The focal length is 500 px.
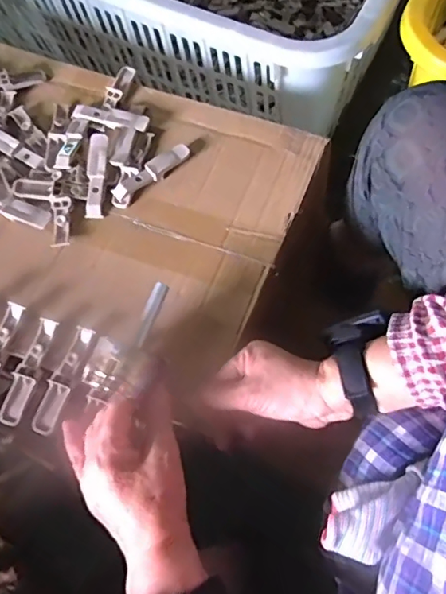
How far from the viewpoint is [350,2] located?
3.119 ft

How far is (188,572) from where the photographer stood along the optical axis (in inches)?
16.07

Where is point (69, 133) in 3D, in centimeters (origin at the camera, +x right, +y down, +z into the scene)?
(-18.5, -20.5, 60.8)

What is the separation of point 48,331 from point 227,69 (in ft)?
1.402

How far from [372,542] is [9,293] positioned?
16.49 inches

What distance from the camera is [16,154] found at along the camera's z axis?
0.613 m

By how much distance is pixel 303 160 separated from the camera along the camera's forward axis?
56.4 cm

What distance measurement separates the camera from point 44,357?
53.2cm

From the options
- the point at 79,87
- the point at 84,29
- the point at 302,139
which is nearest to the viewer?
the point at 302,139

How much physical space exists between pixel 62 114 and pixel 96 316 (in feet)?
0.899

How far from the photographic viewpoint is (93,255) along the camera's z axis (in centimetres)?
56.0

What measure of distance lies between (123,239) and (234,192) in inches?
5.42

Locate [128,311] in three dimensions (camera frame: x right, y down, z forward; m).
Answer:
(-0.094, 0.008, 0.536)

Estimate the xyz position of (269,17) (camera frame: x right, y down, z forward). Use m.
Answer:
(0.100, -0.607, 0.986)

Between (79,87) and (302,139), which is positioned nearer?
(302,139)

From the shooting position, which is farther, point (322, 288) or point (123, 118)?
point (322, 288)

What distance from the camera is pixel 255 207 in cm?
56.2

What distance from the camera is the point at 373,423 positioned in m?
0.451

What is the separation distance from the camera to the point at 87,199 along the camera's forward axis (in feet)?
1.936

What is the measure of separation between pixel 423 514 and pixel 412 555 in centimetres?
2.2

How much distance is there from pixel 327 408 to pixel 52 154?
16.96 inches

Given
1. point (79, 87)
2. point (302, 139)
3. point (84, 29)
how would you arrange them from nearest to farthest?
1. point (302, 139)
2. point (79, 87)
3. point (84, 29)

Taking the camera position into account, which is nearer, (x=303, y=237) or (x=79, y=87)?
(x=79, y=87)
